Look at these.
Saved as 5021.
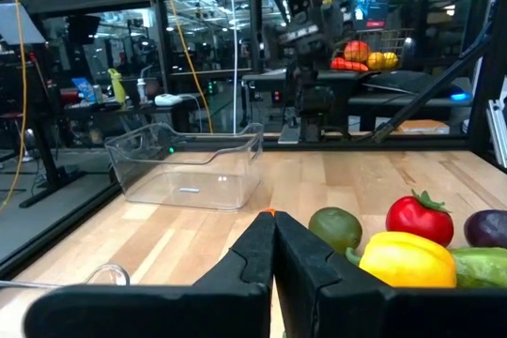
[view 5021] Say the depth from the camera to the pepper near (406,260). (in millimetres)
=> 256
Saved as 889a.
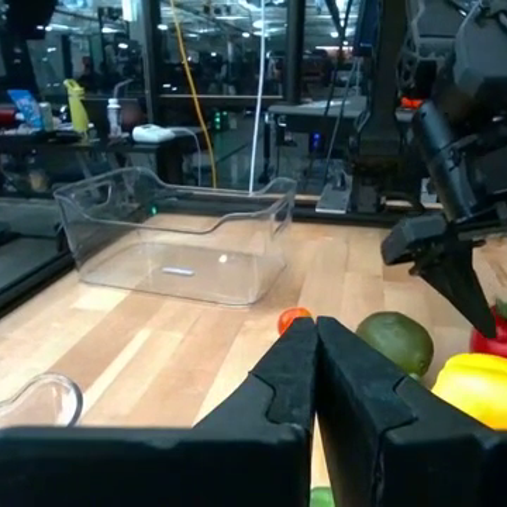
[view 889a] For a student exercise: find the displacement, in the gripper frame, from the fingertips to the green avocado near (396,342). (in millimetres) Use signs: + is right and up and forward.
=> (+86, -130, +220)
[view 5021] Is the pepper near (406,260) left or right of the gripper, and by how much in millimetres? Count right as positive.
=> +125
